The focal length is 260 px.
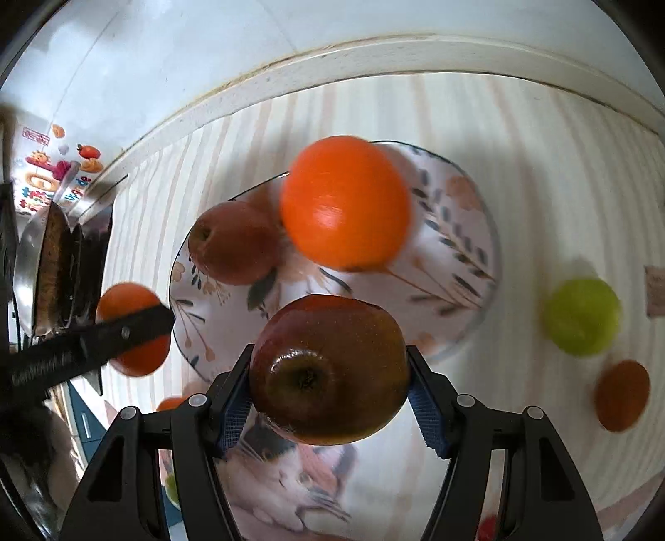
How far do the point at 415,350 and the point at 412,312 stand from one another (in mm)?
65

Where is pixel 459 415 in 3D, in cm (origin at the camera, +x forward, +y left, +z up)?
(6.3, -3.9, -4.0)

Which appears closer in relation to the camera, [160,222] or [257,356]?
[257,356]

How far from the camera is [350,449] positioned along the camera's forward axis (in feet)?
0.558

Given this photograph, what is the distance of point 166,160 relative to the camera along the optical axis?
31.2 centimetres

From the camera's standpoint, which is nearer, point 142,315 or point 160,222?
point 142,315

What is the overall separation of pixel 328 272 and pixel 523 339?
0.152 m

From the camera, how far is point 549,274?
138 millimetres

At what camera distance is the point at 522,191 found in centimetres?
15.0

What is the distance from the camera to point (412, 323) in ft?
0.523

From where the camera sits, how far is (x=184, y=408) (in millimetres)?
64

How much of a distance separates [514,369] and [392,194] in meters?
0.144

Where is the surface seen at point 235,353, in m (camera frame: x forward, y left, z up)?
(0.203, 0.081, -0.060)

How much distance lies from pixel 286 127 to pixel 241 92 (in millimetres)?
91

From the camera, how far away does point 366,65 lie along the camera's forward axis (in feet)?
0.643

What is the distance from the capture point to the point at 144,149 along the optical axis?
1.027 ft

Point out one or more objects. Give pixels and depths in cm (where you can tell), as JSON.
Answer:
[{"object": "dark red apple", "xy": [328, 368], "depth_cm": 7.5}, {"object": "small brown-orange fruit", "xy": [621, 395]}, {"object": "green fruit", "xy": [582, 316]}, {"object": "metal pan", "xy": [42, 266]}]

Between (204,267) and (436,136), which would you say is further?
(436,136)
